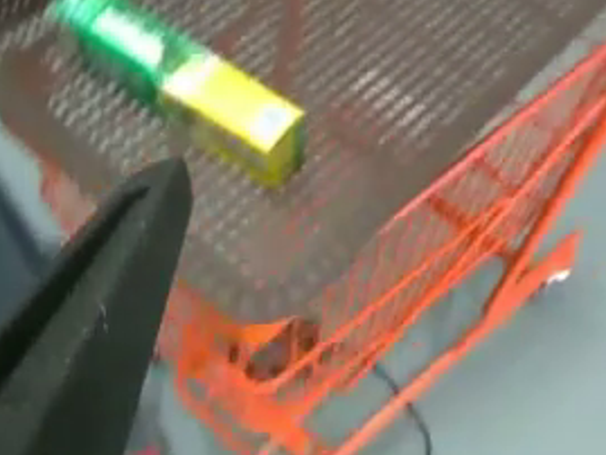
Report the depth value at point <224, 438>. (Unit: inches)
46 in.
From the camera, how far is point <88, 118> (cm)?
53 cm.
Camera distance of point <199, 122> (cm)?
49 cm.
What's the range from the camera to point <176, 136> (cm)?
51 cm.
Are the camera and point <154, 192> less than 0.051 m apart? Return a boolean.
False
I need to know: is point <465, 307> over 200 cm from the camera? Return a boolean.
False
